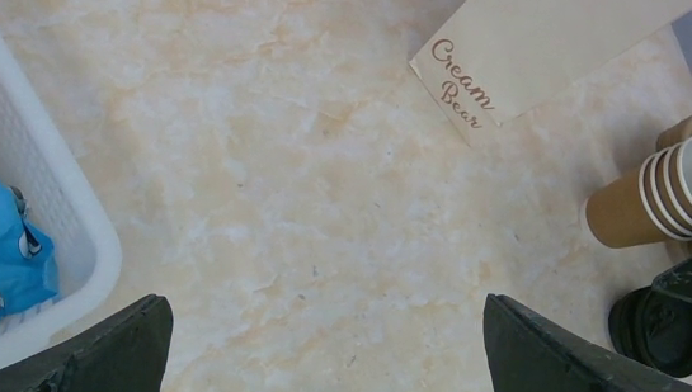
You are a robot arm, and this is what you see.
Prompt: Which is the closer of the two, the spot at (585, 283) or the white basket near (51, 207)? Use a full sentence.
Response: Comparing how far the spot at (585, 283) and the white basket near (51, 207) are from the camera, the nearer is the white basket near (51, 207).

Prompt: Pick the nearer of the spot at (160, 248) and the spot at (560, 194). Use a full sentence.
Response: Out of the spot at (160, 248) and the spot at (560, 194), closest to the camera is the spot at (160, 248).

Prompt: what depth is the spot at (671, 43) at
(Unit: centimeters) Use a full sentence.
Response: The spot at (671, 43) is at a depth of 77.4 cm.

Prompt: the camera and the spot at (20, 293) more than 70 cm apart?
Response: no

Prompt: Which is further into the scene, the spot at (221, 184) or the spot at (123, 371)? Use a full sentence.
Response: For the spot at (221, 184) versus the spot at (123, 371), the deeper object is the spot at (221, 184).

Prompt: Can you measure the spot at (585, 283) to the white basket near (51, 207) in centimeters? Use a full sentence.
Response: Between the spot at (585, 283) and the white basket near (51, 207), the distance is 51.0 cm.

